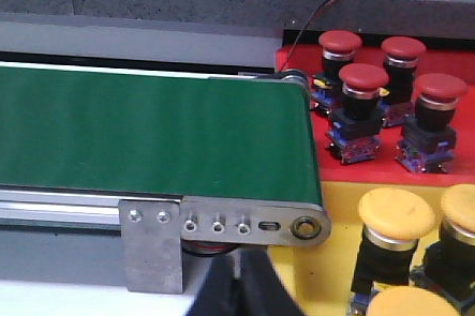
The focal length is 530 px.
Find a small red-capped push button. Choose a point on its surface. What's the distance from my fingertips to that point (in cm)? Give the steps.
Where the fingertips would meet: at (248, 295), depth ~ 11.7 cm
Small red-capped push button: at (337, 42), depth ~ 46.5 cm
Ahead = object depth - fingertip depth = 46.5 - 11.7 = 34.8 cm
Right of the fingertips ~ 8.7 cm
Down from the fingertips ~ -12.7 cm
Distance = sqrt(ahead**2 + right**2 + down**2) = sqrt(34.8**2 + 8.7**2 + (-12.7)**2) = 38.1 cm
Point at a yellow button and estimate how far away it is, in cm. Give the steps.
Pixel: (391, 211)
Edge pixels: (359, 201), (432, 225)
Span in pixels = sqrt((432 - 359)**2 + (225 - 201)**2) = 77 px
Actual span ~ 3.7 cm
Distance from the camera = focal length * actual span / span in pixels = 530 * 3.7 / 77 = 25.5 cm
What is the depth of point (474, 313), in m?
0.311
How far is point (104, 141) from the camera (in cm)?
32.9
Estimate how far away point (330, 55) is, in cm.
47.0
